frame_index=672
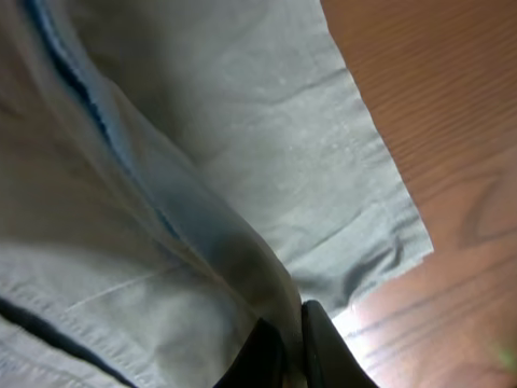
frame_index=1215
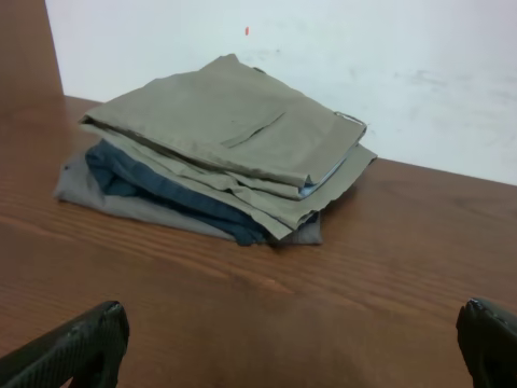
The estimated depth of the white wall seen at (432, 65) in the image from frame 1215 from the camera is 493 mm.
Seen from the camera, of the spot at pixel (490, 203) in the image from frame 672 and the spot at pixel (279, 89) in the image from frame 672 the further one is the spot at pixel (490, 203) in the image from frame 672.
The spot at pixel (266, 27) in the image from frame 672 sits 210 mm from the camera.
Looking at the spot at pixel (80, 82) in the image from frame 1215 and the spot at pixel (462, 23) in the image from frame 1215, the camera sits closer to the spot at pixel (462, 23) in the image from frame 1215.
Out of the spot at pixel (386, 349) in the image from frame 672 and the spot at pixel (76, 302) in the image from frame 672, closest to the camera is the spot at pixel (76, 302) in the image from frame 672.
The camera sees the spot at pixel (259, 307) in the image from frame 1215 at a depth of 305 mm.
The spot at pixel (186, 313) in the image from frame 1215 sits 296 mm from the camera.
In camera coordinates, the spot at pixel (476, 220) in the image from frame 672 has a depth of 253 mm.
